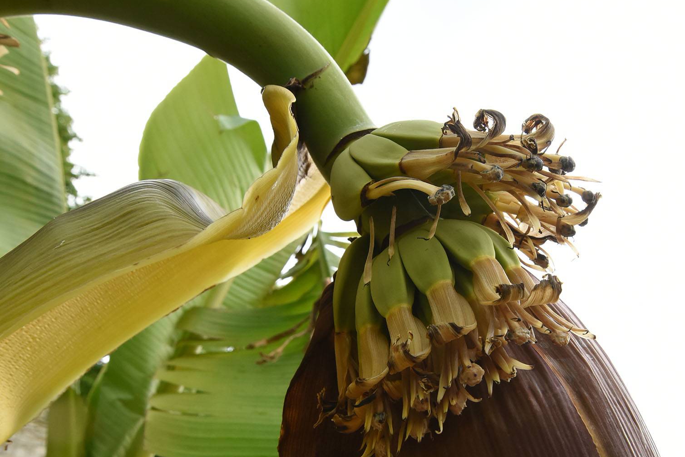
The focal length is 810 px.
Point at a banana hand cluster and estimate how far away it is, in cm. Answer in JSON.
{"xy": [444, 268], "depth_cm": 34.4}
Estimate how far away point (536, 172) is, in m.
0.365
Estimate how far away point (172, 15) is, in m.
0.363
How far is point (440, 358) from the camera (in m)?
0.346
